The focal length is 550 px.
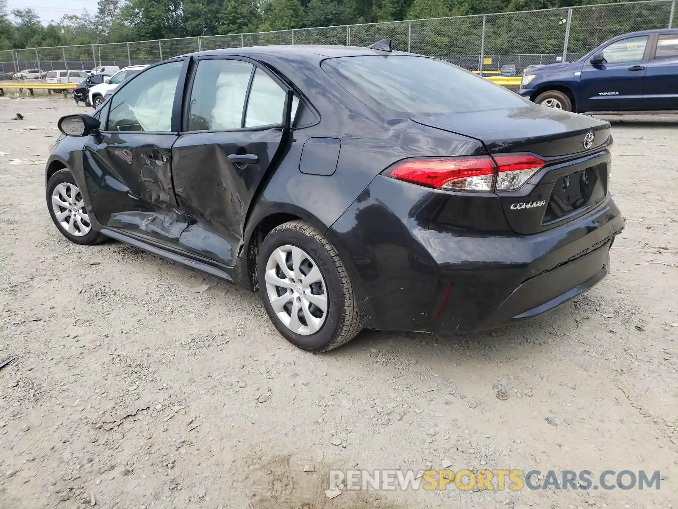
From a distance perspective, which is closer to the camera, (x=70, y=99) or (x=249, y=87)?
(x=249, y=87)

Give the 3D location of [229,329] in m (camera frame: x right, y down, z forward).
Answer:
(-0.67, 0.46, 3.36)

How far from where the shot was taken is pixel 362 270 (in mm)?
2629

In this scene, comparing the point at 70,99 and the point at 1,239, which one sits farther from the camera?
the point at 70,99

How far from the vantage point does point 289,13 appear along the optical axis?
5228cm

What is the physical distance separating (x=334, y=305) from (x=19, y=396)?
164 cm

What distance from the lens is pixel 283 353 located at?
3.08m

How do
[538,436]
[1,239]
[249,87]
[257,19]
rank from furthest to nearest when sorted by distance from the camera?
[257,19] > [1,239] > [249,87] > [538,436]

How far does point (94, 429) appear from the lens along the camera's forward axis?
2.48 m

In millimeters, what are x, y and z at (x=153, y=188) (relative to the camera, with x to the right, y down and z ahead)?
(-1302, -460, 3832)

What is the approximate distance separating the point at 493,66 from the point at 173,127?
1642cm

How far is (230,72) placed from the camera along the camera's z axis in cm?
339

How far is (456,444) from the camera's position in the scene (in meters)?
2.34

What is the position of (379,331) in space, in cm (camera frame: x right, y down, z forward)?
(24, 46, 327)

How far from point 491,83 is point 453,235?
160 centimetres

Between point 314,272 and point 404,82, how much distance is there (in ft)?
3.92

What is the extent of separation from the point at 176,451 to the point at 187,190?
1.76m

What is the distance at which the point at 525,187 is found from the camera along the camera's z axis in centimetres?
242

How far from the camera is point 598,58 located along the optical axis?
10625 mm

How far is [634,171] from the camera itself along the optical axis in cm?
697

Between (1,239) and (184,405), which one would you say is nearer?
(184,405)

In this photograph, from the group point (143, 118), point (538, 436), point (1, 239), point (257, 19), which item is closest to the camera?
point (538, 436)

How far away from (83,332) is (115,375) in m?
0.61
